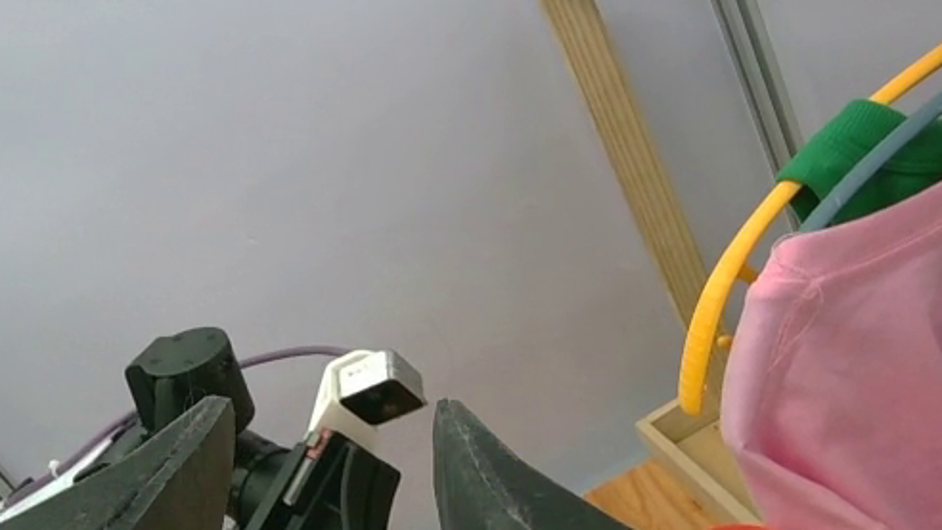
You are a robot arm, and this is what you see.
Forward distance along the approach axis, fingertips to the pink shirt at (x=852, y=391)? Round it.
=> Approx. 0.09 meters.
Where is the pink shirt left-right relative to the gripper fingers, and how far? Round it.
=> 0.21 meters right.
